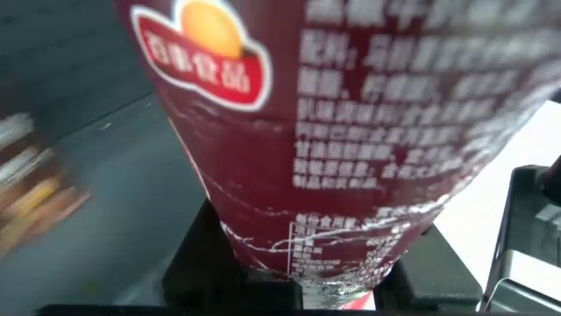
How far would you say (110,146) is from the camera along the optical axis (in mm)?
334

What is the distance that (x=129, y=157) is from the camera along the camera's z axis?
1.108ft

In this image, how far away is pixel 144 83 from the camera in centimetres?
34.0

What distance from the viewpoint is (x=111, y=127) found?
0.331 metres

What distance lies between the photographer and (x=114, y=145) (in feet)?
1.100

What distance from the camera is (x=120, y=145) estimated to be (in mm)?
339
